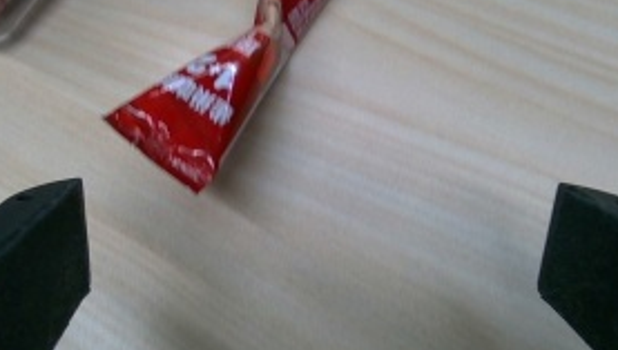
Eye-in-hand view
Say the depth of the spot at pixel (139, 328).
4.4 in
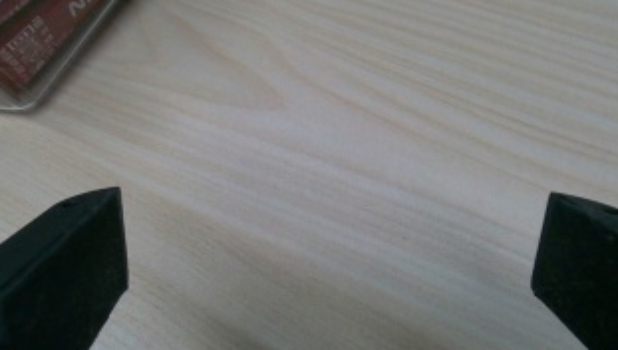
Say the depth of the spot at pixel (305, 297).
5.0 in
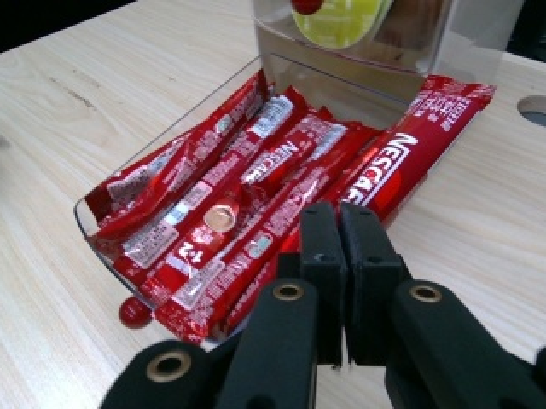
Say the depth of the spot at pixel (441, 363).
2.0 in
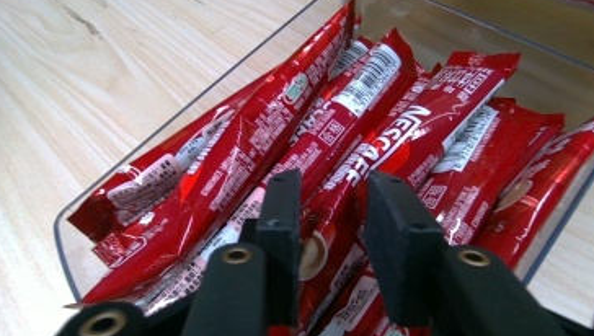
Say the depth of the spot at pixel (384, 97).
5.5 in
